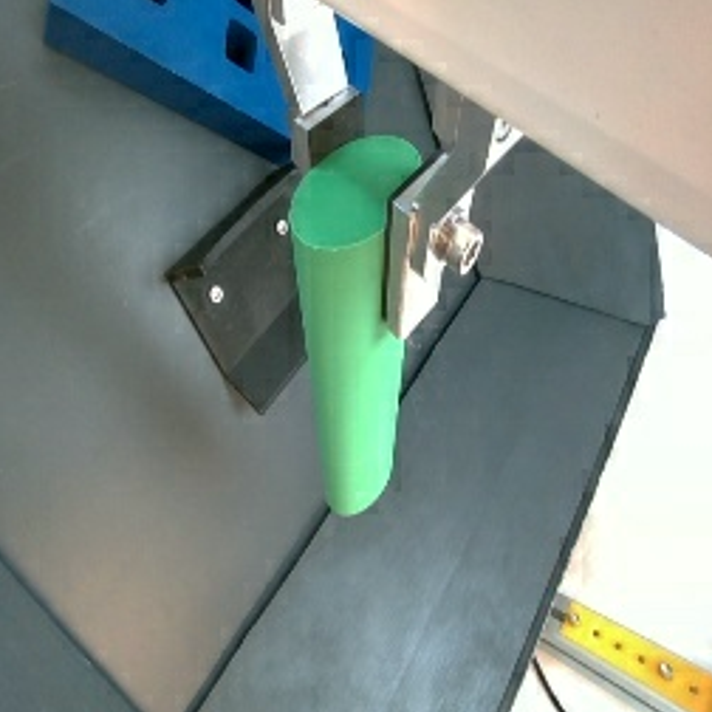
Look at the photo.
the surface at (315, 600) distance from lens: 40 cm
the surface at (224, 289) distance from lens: 36 cm
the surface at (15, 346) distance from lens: 27 cm
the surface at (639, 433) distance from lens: 59 cm
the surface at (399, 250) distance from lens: 11 cm
